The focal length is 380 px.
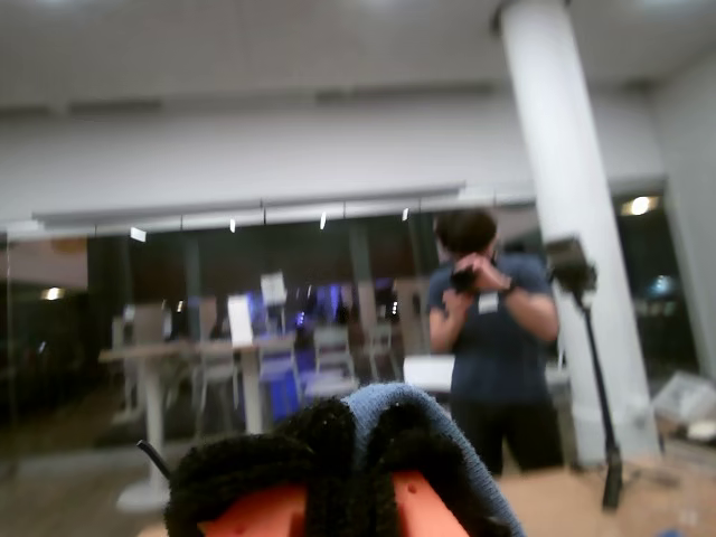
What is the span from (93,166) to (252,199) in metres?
1.25

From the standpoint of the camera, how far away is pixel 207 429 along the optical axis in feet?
10.63

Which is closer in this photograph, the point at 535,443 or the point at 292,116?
the point at 535,443

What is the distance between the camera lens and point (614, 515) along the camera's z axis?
0.75 m

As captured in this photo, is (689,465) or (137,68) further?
(137,68)

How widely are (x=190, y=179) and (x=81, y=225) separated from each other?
2.988 feet

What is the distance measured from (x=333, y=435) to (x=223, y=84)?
11.139ft

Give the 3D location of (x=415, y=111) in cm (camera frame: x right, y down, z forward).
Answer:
(81.2, -141.7, 346.3)

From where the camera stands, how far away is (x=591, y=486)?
0.89 m

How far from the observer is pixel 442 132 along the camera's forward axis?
349.1 centimetres

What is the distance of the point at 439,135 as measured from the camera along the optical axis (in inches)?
137.25

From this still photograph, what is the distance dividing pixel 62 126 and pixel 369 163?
2.50 metres

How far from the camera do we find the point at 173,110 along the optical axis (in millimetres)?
3136

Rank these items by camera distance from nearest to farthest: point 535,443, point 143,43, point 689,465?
point 689,465, point 535,443, point 143,43

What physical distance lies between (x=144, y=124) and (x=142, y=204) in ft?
2.12

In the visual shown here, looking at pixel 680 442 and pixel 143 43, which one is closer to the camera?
pixel 680 442

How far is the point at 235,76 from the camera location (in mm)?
2973

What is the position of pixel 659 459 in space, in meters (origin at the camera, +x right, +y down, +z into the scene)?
(0.855, 0.492, 0.958)

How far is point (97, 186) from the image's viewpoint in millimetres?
3020

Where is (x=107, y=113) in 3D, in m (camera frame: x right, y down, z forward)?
(-1.745, -1.229, 3.052)

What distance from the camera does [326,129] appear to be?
3.33m

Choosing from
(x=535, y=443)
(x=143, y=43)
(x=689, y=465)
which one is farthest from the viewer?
(x=143, y=43)

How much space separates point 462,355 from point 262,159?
96.72 inches
